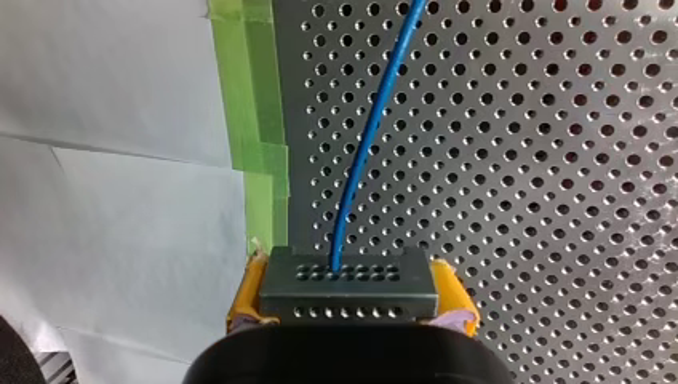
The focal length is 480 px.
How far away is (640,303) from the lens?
37.3 cm

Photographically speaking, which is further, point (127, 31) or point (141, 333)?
point (141, 333)

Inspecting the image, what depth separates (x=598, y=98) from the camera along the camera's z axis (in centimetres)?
32.3

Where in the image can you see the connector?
(349, 284)

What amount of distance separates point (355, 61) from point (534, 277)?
0.22 meters

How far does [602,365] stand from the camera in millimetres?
402

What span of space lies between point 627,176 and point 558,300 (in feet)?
0.36

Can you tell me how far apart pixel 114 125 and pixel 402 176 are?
260mm

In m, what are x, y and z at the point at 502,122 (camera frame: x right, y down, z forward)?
(0.115, -0.059, 0.344)

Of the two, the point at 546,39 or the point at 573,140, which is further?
the point at 573,140

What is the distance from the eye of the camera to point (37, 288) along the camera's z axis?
0.56 metres

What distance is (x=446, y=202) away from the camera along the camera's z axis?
0.38 metres

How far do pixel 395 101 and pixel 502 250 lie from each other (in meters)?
0.15

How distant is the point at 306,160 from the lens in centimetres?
39.3

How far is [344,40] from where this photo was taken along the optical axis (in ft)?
1.16

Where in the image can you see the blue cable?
(368,136)

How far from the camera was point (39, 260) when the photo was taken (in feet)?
1.76

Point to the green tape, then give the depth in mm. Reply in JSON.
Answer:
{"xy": [264, 144], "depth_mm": 397}

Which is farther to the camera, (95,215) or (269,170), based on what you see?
(95,215)

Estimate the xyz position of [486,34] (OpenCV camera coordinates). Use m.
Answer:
(0.098, -0.115, 0.324)
